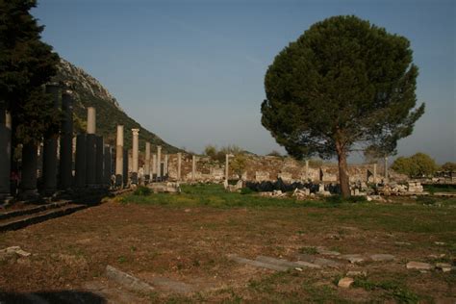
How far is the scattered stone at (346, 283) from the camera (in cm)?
634.8
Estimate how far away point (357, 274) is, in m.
7.057
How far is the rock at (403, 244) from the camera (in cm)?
1063.3
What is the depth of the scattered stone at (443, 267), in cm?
742.8
